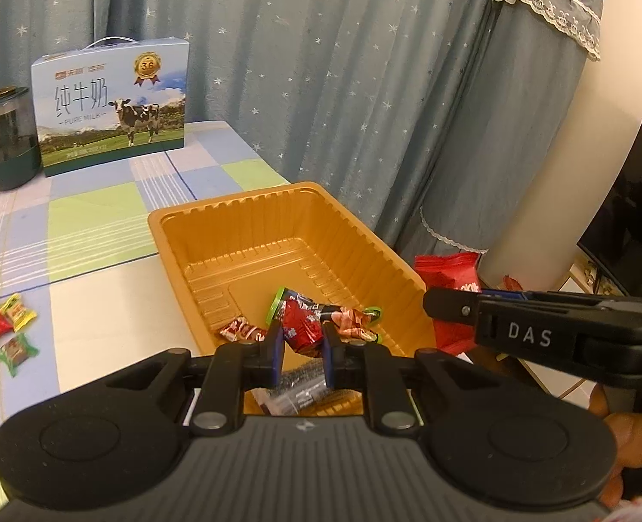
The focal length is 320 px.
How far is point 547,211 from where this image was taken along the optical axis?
46.16 inches

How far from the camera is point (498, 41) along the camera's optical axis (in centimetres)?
78.8

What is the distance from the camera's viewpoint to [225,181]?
479mm

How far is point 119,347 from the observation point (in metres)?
0.246

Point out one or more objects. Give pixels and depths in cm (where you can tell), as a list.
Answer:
- red-and-white candy (242, 333)
- checked blue-green-white tablecloth (98, 202): 37.4 cm

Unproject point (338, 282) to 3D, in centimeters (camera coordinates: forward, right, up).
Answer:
(37.6, 2.1, -2.5)

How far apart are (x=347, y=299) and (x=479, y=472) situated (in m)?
0.317

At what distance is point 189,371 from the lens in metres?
0.090

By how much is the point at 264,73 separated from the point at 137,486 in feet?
2.845

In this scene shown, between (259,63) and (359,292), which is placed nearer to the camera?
(359,292)

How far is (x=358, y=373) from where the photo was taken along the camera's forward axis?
9.8cm

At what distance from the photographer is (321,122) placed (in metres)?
1.021

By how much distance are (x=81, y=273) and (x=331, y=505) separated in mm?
365

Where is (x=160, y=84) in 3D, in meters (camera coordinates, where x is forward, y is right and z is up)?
(0.428, -0.265, 0.295)

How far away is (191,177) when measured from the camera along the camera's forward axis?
1.532ft

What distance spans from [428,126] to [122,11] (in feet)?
3.776

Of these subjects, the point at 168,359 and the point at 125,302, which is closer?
the point at 168,359

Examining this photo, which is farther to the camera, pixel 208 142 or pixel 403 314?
pixel 208 142
